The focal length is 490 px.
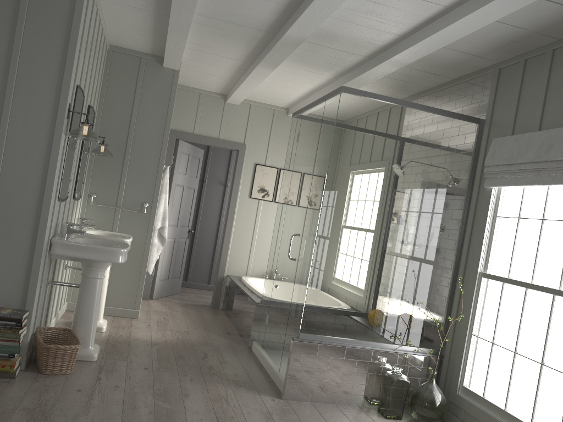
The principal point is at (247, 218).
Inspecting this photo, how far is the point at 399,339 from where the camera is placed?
379 cm

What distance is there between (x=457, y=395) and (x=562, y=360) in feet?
3.12

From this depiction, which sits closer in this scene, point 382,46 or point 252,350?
point 382,46

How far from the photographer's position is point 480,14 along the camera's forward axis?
283cm

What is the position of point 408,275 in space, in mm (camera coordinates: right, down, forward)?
(1256, 444, 3784)

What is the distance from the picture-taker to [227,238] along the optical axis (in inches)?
251

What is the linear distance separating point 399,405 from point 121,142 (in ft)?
11.8

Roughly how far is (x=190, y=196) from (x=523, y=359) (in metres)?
4.70

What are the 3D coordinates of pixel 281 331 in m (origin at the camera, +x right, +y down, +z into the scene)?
(0.28, 0.93, 4.03)

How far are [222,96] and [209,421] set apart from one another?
433cm

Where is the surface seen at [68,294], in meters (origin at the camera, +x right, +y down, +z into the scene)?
(-1.85, 0.78, 5.03)

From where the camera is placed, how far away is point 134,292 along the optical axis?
204 inches

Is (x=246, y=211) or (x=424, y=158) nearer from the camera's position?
(x=424, y=158)

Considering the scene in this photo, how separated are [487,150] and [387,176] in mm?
793

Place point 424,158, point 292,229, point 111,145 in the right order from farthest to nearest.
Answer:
point 111,145 > point 292,229 > point 424,158

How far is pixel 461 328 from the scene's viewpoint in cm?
366

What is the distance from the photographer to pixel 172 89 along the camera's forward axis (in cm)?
516

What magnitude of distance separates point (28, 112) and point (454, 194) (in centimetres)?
319

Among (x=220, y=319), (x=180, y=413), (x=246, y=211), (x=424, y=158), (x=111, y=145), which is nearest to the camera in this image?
(x=180, y=413)

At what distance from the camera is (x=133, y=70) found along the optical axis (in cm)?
507

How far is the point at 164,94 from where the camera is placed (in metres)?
5.15

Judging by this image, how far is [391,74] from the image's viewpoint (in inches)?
174

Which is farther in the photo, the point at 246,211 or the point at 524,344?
the point at 246,211
